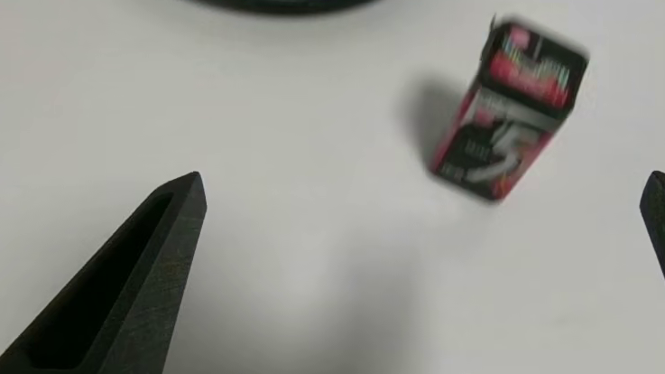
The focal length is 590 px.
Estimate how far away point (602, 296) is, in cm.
27.8
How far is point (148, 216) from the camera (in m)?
0.11
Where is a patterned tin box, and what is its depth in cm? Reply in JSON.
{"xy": [509, 110], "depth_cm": 23.9}
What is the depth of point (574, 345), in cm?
26.1
